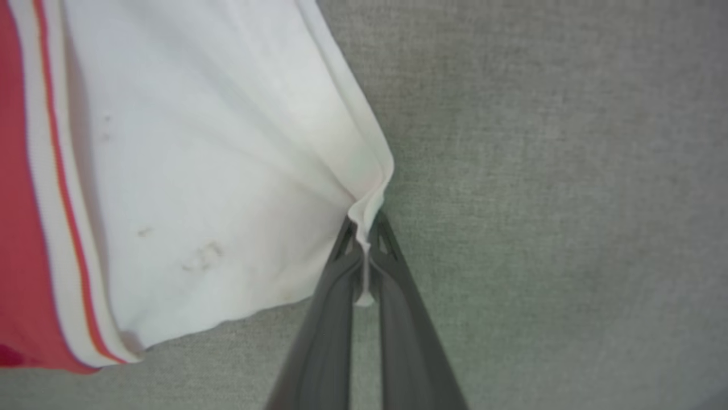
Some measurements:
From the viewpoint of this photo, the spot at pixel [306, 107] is 86 mm away.
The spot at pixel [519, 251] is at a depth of 101 mm.
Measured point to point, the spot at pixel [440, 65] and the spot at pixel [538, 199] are 57 mm apart.
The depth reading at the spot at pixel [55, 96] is 82 mm.
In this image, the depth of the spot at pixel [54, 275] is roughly 96 mm.
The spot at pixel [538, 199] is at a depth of 97 mm.
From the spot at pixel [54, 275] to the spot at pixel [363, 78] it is 132 mm.
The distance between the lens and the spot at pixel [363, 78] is 88 mm.
